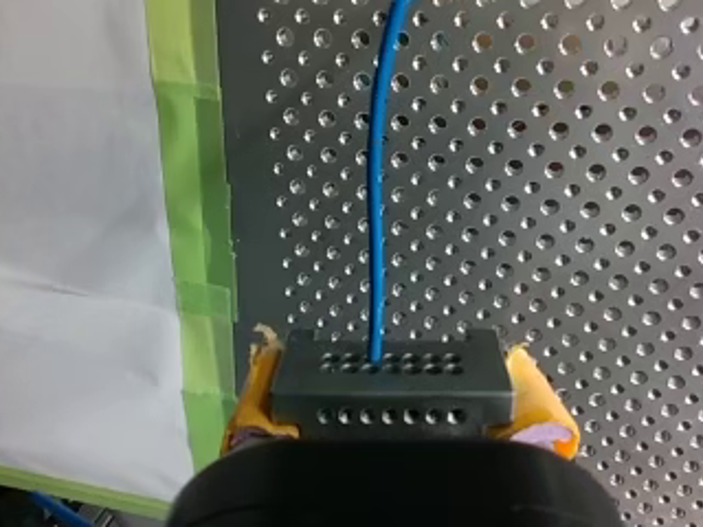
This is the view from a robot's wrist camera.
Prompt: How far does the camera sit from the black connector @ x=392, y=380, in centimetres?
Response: Roughly 11.2 centimetres

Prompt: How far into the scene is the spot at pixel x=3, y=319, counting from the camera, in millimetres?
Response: Roughly 518 millimetres

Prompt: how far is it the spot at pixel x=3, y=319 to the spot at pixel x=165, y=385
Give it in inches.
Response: Roughly 5.6 inches

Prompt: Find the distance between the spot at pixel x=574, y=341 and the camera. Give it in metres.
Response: Roughly 0.377 metres

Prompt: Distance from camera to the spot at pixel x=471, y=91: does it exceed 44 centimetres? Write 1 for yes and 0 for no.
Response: 0

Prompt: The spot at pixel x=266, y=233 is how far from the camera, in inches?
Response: Roughly 15.8 inches

